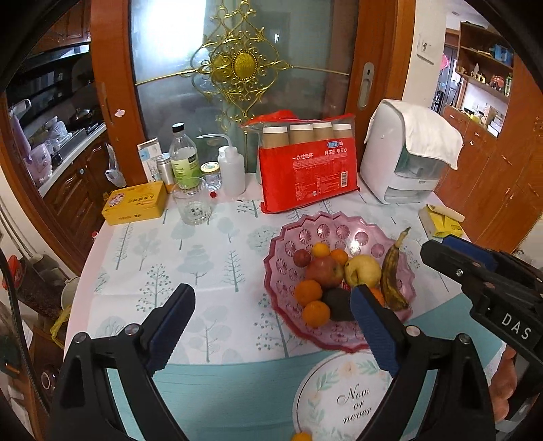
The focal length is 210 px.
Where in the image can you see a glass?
(192, 204)

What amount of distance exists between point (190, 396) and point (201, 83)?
0.687 m

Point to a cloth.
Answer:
[429, 130]

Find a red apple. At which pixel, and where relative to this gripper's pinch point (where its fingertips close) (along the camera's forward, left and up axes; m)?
(324, 271), offset (0.206, -0.091, -0.035)

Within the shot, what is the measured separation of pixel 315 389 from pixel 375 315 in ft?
0.897

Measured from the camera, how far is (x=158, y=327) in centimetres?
7.1

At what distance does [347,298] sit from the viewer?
0.301 meters

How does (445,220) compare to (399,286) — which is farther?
(445,220)

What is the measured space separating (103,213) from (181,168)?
0.852 feet

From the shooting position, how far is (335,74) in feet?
1.482

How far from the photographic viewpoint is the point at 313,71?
1.469 feet

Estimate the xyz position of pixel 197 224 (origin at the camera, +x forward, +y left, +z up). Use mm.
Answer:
(475, 174, 13)

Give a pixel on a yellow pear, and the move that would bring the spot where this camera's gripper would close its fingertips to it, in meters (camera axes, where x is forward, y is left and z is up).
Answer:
(363, 270), offset (0.200, -0.161, -0.035)

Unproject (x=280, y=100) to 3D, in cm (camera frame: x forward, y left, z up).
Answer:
(50.2, -2.9, 36.2)

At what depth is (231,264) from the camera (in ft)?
1.339

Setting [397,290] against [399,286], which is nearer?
[397,290]

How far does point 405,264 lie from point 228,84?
58.9cm

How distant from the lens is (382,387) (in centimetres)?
24.0

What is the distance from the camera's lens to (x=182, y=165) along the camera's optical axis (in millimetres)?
473

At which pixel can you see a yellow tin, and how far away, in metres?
(136,204), 0.454 metres

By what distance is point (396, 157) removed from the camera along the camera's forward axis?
429mm

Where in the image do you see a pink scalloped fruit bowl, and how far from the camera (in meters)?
(305, 221), 0.404 meters
